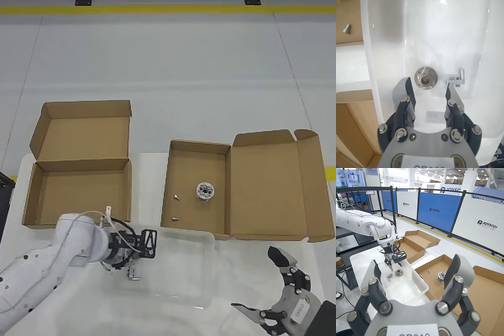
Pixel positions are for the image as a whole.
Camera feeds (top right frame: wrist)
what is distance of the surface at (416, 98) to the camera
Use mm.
About 206 millimeters
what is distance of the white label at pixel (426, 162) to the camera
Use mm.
About 46 millimeters
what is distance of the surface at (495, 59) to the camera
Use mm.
About 152 millimeters
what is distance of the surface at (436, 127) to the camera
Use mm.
About 232 millimeters
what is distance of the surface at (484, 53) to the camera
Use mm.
About 152 millimeters
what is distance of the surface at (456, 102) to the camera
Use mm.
About 91 millimeters
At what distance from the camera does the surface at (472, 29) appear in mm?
About 141 millimeters
